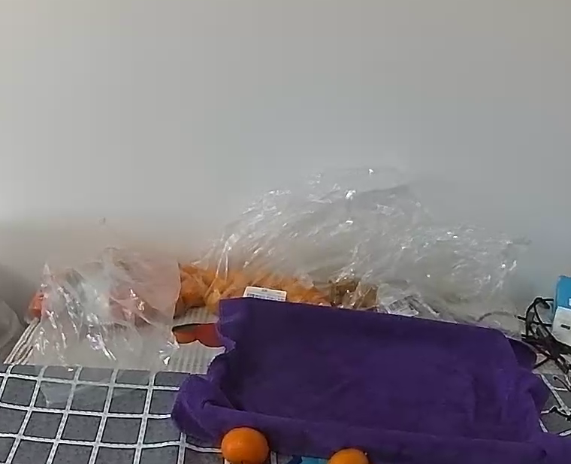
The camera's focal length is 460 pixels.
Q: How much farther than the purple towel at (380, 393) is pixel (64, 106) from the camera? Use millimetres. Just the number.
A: 140
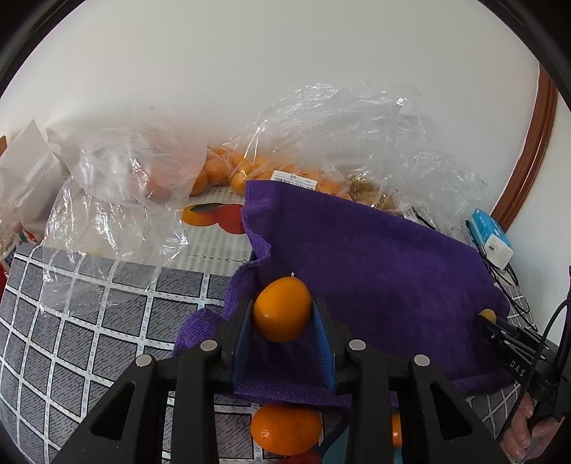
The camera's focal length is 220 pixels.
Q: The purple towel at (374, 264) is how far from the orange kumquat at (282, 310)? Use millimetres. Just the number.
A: 157
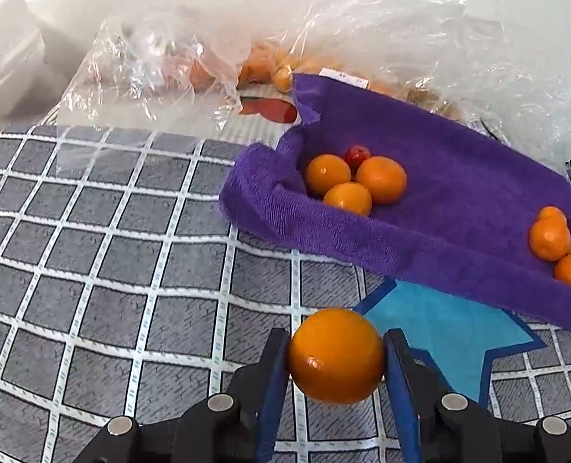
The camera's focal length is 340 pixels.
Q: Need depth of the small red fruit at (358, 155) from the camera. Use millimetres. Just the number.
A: 271
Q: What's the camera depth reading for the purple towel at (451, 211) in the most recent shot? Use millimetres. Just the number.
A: 270
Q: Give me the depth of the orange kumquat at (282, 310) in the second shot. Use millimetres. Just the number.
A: 104
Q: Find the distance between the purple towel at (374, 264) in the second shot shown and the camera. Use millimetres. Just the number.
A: 224
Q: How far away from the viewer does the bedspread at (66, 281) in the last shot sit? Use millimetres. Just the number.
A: 174
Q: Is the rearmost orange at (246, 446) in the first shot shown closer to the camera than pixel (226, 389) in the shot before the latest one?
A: no
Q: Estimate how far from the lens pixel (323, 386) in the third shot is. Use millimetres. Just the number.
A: 98
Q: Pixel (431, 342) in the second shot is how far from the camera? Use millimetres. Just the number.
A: 163
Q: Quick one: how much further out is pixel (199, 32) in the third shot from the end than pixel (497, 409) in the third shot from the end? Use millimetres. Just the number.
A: 142
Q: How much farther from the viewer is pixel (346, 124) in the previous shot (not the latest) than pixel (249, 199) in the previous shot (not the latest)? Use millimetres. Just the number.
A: 54
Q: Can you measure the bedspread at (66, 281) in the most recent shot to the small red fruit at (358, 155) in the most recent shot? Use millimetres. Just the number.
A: 234
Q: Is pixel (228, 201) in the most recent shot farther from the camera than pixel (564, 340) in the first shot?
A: no
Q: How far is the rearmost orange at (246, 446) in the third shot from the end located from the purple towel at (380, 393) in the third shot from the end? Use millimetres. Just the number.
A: 174
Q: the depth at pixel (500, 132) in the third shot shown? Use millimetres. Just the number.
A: 349
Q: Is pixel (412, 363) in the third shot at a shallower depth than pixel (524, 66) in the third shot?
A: yes
